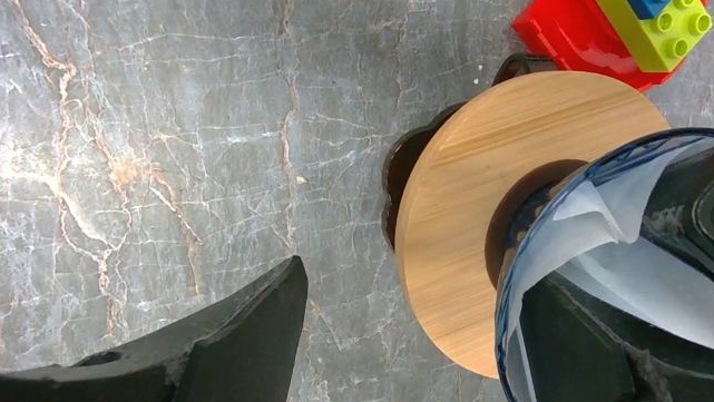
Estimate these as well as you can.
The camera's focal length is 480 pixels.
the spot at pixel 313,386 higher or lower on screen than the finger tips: lower
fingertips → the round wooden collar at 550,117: 66 mm
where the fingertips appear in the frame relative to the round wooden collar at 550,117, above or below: below
